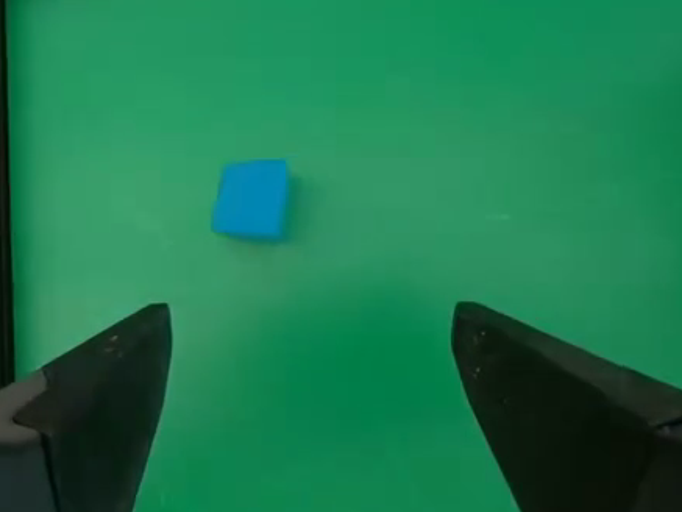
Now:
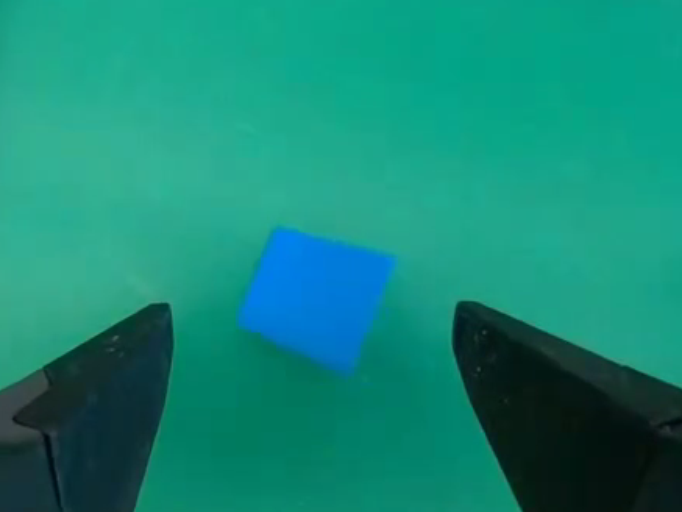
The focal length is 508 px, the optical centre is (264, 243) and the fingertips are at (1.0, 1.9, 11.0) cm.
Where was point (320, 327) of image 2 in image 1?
[257, 213]
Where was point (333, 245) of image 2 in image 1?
[258, 163]
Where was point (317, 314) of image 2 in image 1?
[254, 206]
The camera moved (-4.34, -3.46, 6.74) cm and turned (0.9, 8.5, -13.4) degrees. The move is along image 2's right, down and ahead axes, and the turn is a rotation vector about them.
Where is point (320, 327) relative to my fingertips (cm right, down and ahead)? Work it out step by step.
In image 1: (257, 213)
Lens distortion: small
Without the rotation = (257, 213) rotated by (-0.9, -8.5, 13.4) degrees = (188, 211)
Parallax in x = 188 - 320 = -132 px
Pixels from centre = 188 - 264 = -76 px
Depth = (focal length · move right - pixels from centre · move ahead) / parallax = (508 · (-4.34) - (-76) · 6.74) / (-132) = (-2204.72 - (-512.24)) / (-132) = -1692.48 / (-132) = 12.8 cm
Right of the camera = (x - centre x) · depth / focal length = (320 - 264) · 12.8 / 508 = 1.4 cm
Down from the camera = (y - centre y) · depth / focal length = (327 - 243) · 12.8 / 508 = 2.1 cm
Offset = (right, down, depth) - fingertips = (1.4, 2.1, 12.8) - (1.0, 1.9, 11.0) = (0.4, 0.2, 1.8) cm
Would the fingertips close on that exact spot? no
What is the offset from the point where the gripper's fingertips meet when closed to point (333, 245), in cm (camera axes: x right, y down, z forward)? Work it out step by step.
In image 1: (258, 163)
Lens distortion: small
Without the rotation = (258, 163) rotated by (-0.9, -8.5, 13.4) degrees = (201, 162)
Parallax in x = 201 - 333 = -132 px
Pixels from centre = 201 - 264 = -63 px
Depth = (focal length · move right - pixels from centre · move ahead) / parallax = (508 · (-4.34) - (-63) · 6.74) / (-132) = (-2204.72 - (-424.62)) / (-132) = -1780.1 / (-132) = 13.5 cm
Right of the camera = (x - centre x) · depth / focal length = (333 - 264) · 13.5 / 508 = 1.8 cm
Down from the camera = (y - centre y) · depth / focal length = (245 - 243) · 13.5 / 508 = 0.1 cm
Offset = (right, down, depth) - fingertips = (1.8, 0.1, 13.5) - (1.0, 1.9, 11.0) = (0.8, -1.8, 2.5) cm
Would the fingertips close on that exact spot? no
